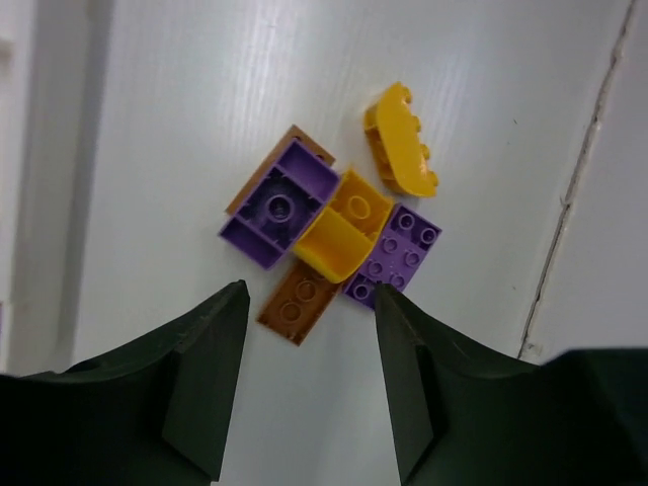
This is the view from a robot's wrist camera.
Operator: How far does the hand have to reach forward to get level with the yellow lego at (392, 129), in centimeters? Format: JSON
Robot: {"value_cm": 9.8}
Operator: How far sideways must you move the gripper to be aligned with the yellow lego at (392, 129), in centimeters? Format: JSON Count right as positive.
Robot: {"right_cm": 4.1}
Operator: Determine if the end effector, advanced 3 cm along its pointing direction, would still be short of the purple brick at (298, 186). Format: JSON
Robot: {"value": true}
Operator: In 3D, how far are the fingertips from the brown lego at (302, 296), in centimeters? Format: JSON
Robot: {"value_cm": 9.2}
